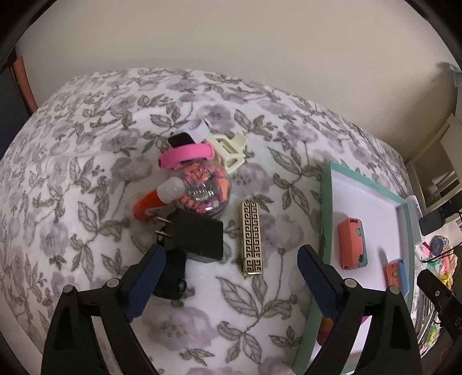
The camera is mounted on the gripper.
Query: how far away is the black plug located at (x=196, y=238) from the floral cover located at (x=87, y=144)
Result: 26.6 centimetres
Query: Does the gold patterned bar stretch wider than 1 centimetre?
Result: yes
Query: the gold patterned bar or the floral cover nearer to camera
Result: the gold patterned bar
